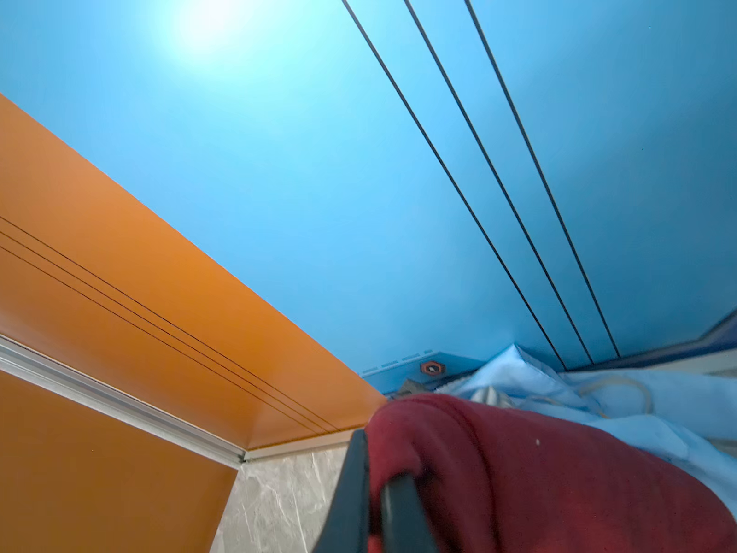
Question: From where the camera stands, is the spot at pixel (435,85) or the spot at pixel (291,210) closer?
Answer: That would be the spot at pixel (435,85).

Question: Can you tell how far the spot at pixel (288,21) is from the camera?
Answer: It's 0.241 metres away.

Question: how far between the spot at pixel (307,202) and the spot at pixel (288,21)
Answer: roughly 0.157 metres

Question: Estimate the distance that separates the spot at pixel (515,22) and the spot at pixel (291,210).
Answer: approx 0.266 metres

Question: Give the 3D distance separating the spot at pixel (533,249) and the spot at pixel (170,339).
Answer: Estimated: 0.632 metres.

